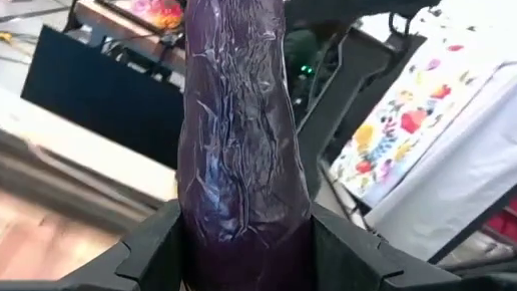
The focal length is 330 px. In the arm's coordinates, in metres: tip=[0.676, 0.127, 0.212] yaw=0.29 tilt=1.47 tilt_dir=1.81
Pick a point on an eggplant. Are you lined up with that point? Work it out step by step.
Eggplant: pixel (242, 148)
Going straight down, the gripper lands: below the image
Error right in the image ≈ -0.016 m
Error up in the image ≈ -0.013 m (measured in the arm's xy plane; from this camera angle, the point appears above the landing spot)
Image right, in the arm's axes = (cos(yaw), sin(yaw)) = (cos(0.29), sin(0.29)) = (0.958, 0.286)
Image up, in the arm's axes = (-sin(yaw), cos(yaw)) = (-0.286, 0.958)
Move = error right × image right + error up × image up = -0.016 × (0.958, 0.286) + (-0.013) × (-0.286, 0.958) = (-0.012, -0.017) m
New position = tip + move = (0.676, 0.127) + (-0.012, -0.017) = (0.664, 0.110) m
Length of the move = √((-0.012)² + (-0.017)²) = 0.021 m
Lined up (within 0.02 m)? 0.021 ≥ 0.02, so no
